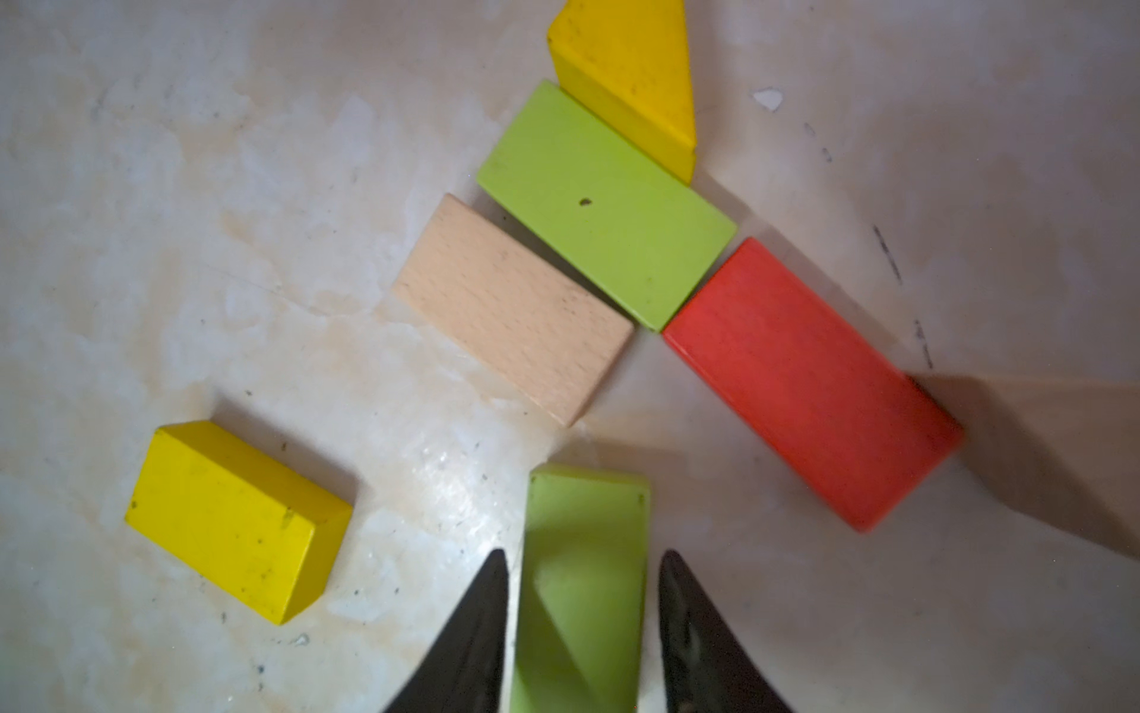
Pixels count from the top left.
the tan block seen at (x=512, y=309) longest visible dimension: 60 millimeters
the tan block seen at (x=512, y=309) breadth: 29 millimeters
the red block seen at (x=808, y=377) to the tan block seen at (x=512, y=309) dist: 71 millimeters
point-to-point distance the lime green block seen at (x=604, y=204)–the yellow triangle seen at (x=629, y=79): 25 millimeters
